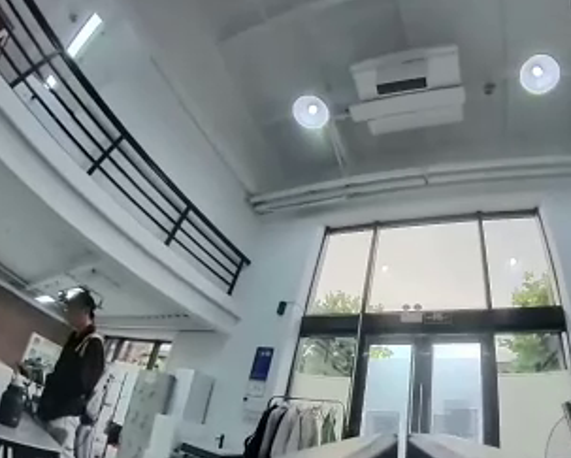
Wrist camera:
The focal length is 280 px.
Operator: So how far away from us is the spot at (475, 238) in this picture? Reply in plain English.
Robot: Somewhere near 11.2 feet.
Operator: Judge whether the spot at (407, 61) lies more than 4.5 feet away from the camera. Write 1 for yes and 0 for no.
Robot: 1
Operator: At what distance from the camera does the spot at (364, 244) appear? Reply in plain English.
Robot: 14.3 feet, roughly.
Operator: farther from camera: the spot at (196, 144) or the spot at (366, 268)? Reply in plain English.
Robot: The spot at (196, 144) is deeper.
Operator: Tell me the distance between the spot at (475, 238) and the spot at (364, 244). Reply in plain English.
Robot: The distance is about 5.6 feet.
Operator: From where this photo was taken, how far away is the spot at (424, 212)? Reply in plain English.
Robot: Roughly 13.1 feet from the viewpoint.
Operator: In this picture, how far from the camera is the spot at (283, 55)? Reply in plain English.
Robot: Estimated at 14.9 feet.
